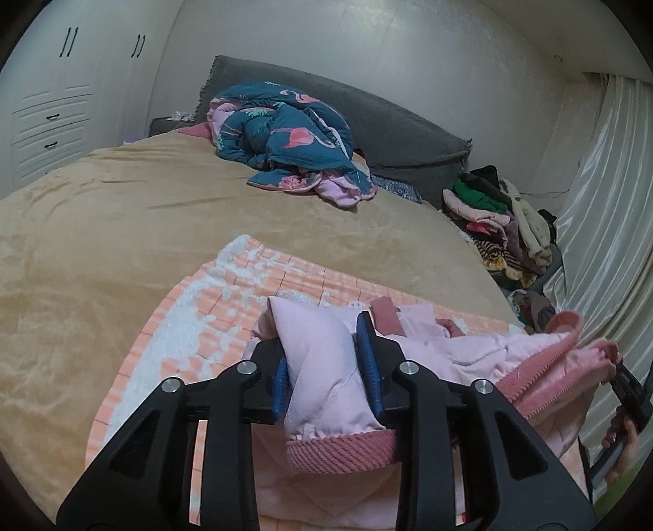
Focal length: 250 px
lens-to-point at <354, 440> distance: 6.1 cm
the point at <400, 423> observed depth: 6.1 cm
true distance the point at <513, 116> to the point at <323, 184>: 215.8 cm
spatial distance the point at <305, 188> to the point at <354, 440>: 94.4 cm
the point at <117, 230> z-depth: 41.2 cm
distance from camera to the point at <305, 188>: 94.2 cm
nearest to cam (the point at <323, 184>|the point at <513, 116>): The point at <323, 184>
